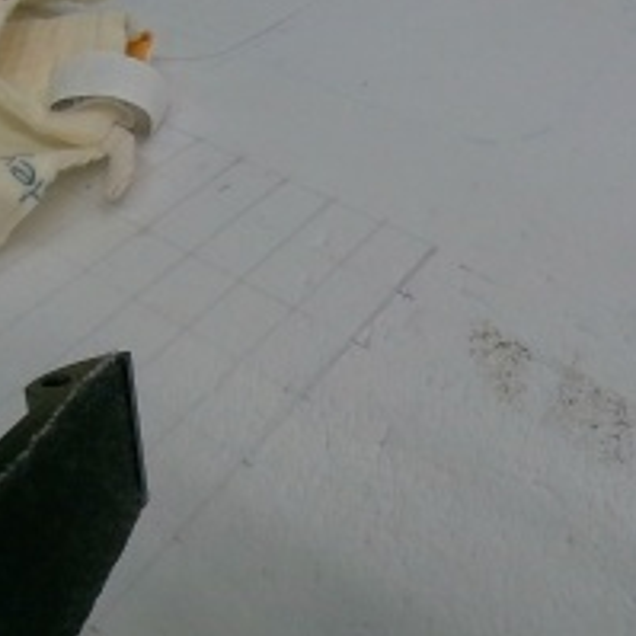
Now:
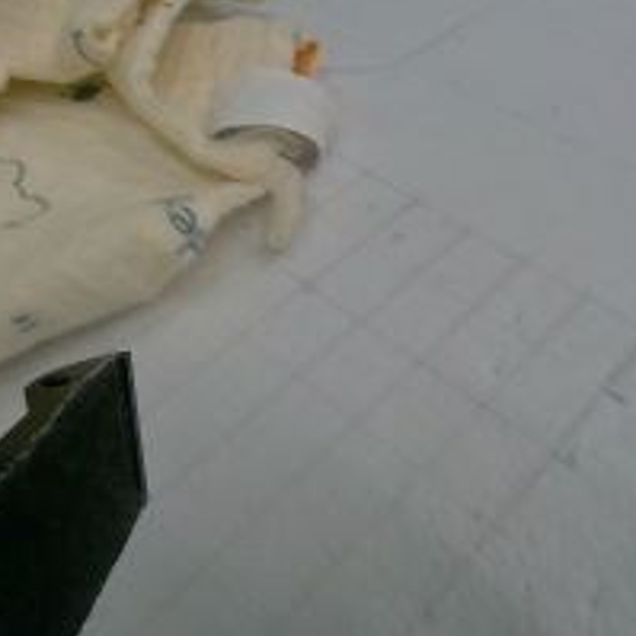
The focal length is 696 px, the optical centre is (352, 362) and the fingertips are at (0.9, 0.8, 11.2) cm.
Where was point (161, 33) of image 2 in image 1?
out of view
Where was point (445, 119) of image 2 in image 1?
[268, 94]
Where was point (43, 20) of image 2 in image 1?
out of view
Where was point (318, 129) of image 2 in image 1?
[151, 102]
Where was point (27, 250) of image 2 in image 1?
out of view
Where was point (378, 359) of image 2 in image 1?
[206, 281]
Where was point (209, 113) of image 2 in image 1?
[48, 90]
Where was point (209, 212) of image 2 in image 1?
[48, 167]
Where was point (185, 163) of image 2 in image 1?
[29, 135]
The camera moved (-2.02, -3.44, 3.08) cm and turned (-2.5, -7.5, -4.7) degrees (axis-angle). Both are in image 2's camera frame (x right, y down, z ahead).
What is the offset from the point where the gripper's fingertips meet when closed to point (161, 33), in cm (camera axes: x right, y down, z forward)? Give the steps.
Same point in image 1: out of view, so can't triangulate
Depth ≈ 22.2 cm
Right of the camera = (x - centre x) * depth / focal length = (161 - 352) * 22.2 / 696 = -6.1 cm
Down from the camera = (y - centre y) * depth / focal length = (33 - 362) * 22.2 / 696 = -10.5 cm
Offset = (right, down, depth) - fingertips = (-6.1, -10.5, 22.2) - (0.9, 0.8, 11.2) = (-7.0, -11.3, 11.0) cm
Between the fingers? no
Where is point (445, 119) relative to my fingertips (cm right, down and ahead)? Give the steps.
Same point in image 1: (268, 94)
Lens distortion: small
Without the rotation = (268, 94) rotated by (2.5, 7.5, 4.7) degrees = (382, 58)
Shift in x = 382 - 445 = -63 px
Pixels from centre = 382 - 352 = 30 px
Depth = (focal length * move right - pixels from centre * move ahead) / shift = (696 * (-2.02) - 30 * 3.08) / (-63) = (-1405.92 - 92.4) / (-63) = -1498.32 / (-63) = 23.8 cm
Right of the camera = (x - centre x) * depth / focal length = (445 - 352) * 23.8 / 696 = 3.2 cm
Down from the camera = (y - centre y) * depth / focal length = (119 - 362) * 23.8 / 696 = -8.3 cm
Offset = (right, down, depth) - fingertips = (3.2, -8.3, 23.8) - (0.9, 0.8, 11.2) = (2.3, -9.1, 12.6) cm
Between the fingers? no
